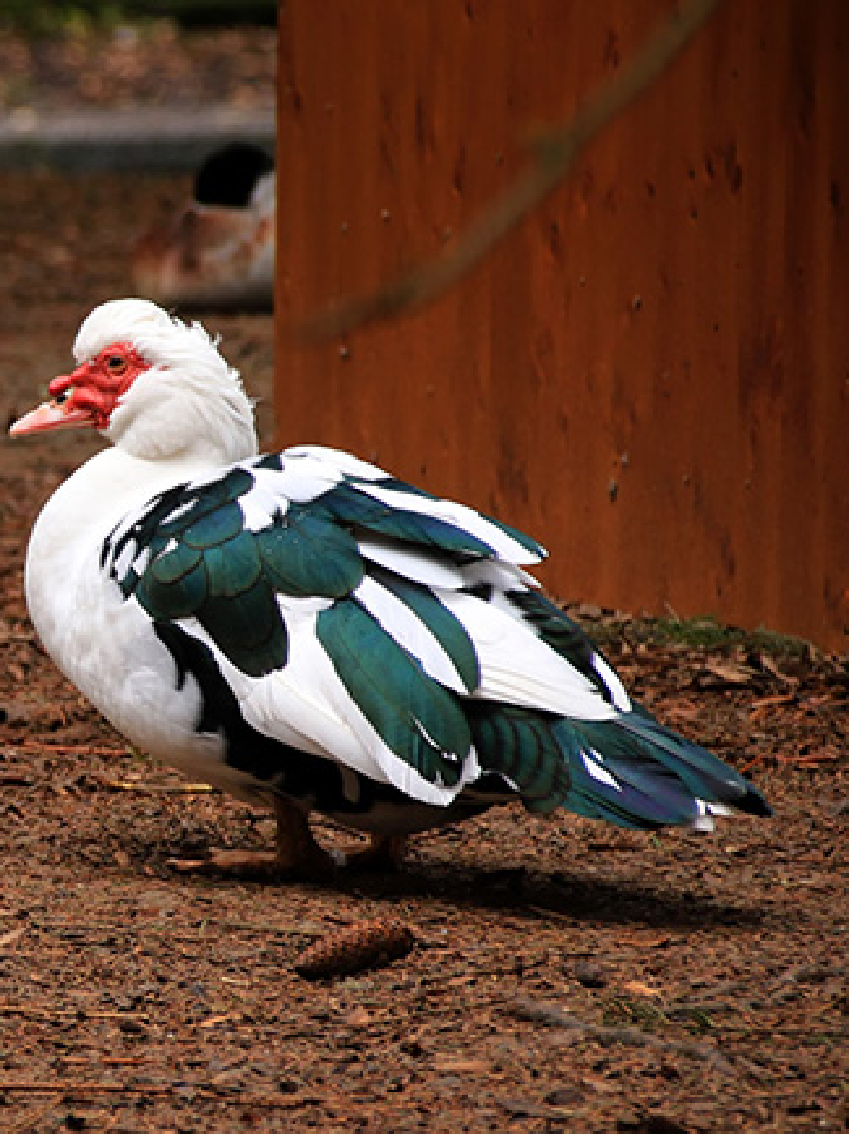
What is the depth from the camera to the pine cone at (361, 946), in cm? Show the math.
Edges: (292, 968), (413, 932)
Physical size parallel to the image plane ≈ 21.3 cm
Size in the image = √((413 - 292)² + (968 - 932)²) = 126 px
Focal length ≈ 4570 px
Depth = focal length · physical size / size in the image = 4570 · 21.3 / 126 = 772.5 cm
